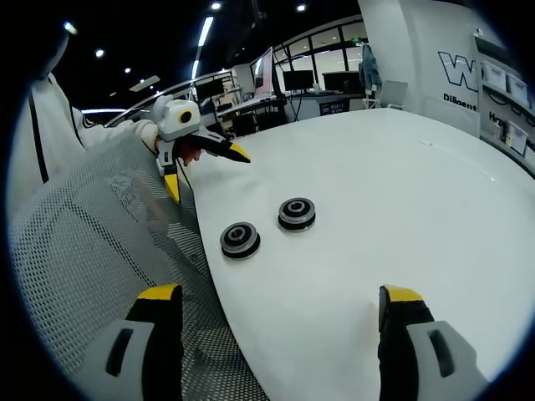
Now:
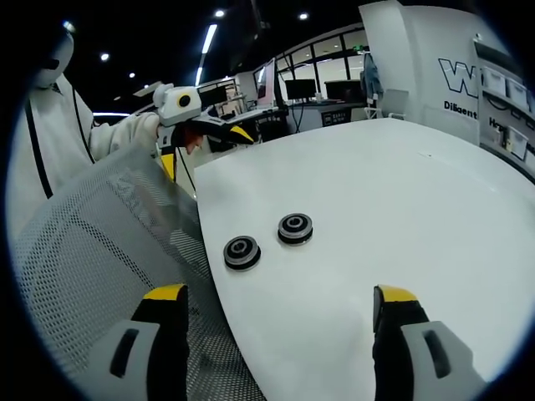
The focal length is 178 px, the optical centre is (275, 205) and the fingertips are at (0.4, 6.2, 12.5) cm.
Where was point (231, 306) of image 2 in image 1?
[229, 298]
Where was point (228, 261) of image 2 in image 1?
[225, 250]
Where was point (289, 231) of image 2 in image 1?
[290, 216]
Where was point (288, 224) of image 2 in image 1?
[290, 208]
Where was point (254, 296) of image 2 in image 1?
[254, 287]
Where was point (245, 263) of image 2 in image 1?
[243, 251]
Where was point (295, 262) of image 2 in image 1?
[296, 250]
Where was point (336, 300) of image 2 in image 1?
[341, 290]
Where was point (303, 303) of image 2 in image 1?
[306, 294]
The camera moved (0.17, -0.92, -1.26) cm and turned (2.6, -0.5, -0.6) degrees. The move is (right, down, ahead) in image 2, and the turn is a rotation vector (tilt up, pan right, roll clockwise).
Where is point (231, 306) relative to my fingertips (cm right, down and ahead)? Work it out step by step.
Match in image 1: (229, 298)
Lens distortion: too large to triangulate
Estimated depth ≈ 15.5 cm
Right of the camera ≈ -4.4 cm
Down from the camera ≈ 10.2 cm
From the fingertips = (right, down, depth) - fingertips = (-4.4, 10.2, 15.5) - (0.4, 6.2, 12.5) = (-4.8, 4.0, 3.0) cm
Between the fingers? no
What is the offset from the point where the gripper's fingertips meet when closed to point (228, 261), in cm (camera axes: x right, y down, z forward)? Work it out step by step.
Match in image 1: (225, 250)
Lens distortion: small
With the camera's turn undone = (225, 250) rotated by (-2.6, 0.5, 0.6) degrees = (226, 258)
Disparity in y = 258 - 261 = -3 px, too small to triangulate
Estimated depth ≈ 18.8 cm
Right of the camera ≈ -5.3 cm
Down from the camera ≈ 6.3 cm
From the fingertips = (right, down, depth) - fingertips = (-5.3, 6.3, 18.8) - (0.4, 6.2, 12.5) = (-5.7, 0.1, 6.3) cm
Between the fingers? no
